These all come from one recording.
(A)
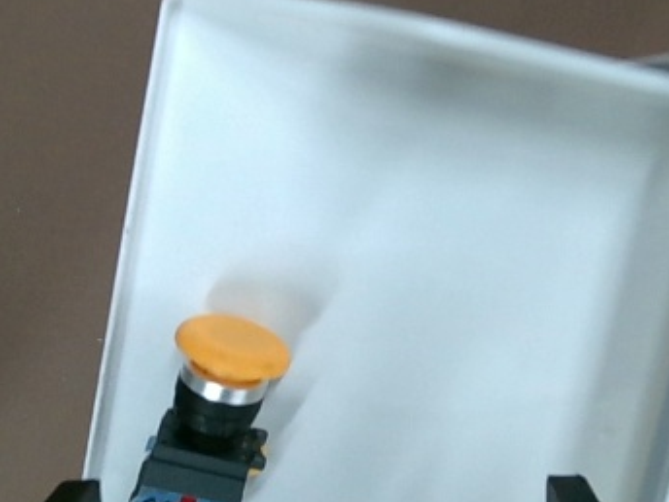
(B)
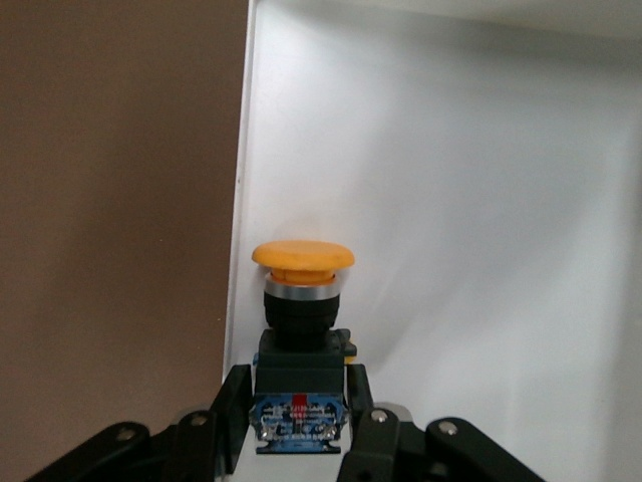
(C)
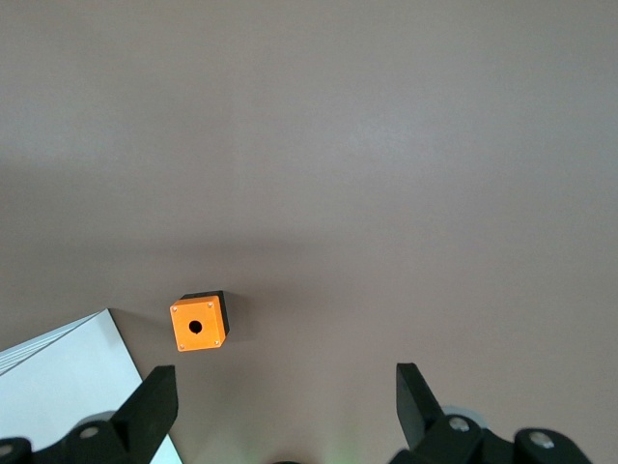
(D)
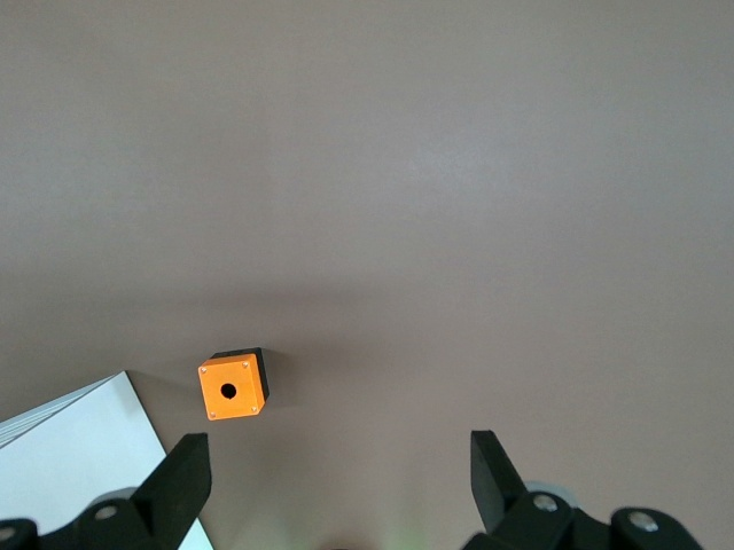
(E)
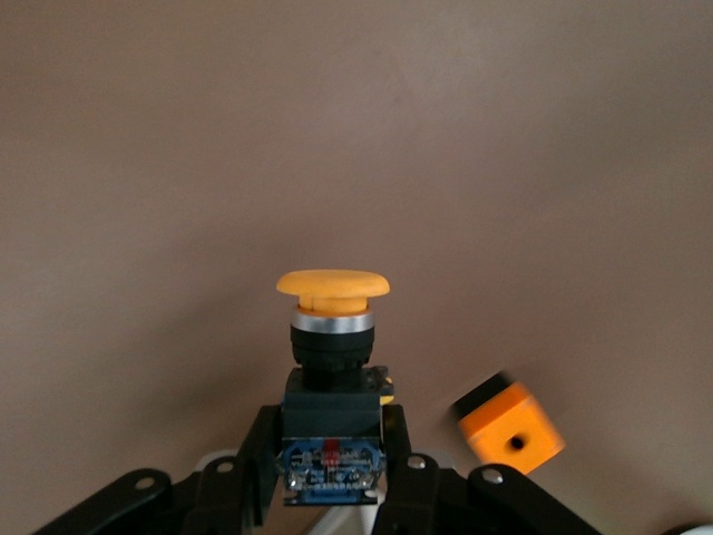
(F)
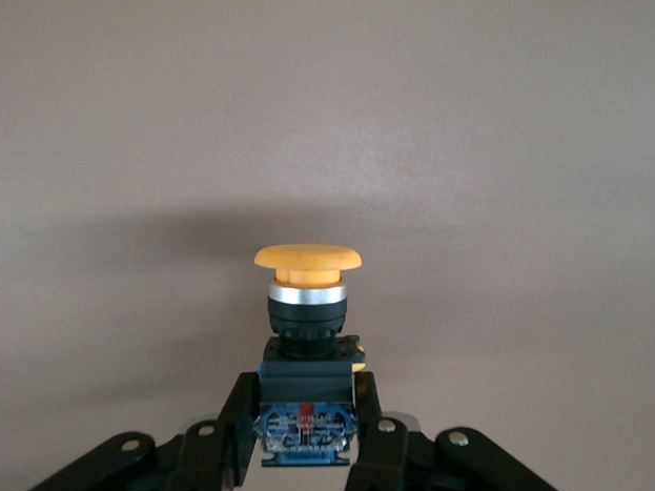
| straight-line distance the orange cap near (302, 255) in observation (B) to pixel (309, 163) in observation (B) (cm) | 4.9 |
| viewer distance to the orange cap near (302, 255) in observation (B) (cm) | 14.8 |
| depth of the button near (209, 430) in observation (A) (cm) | 25.9 |
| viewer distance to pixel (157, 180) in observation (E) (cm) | 40.6 |
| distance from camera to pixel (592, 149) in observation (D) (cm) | 60.1 |
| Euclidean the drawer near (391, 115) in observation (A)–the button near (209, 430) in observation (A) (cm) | 12.6 |
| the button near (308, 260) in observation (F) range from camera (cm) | 14.9 |
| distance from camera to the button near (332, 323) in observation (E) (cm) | 14.7 |
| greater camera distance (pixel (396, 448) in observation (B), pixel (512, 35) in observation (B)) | pixel (512, 35) in observation (B) |
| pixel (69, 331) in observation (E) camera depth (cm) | 42.8 |
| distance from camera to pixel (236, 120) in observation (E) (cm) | 40.2 |
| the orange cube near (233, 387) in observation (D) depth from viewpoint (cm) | 60.5 |
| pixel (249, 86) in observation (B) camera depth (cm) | 17.1 |
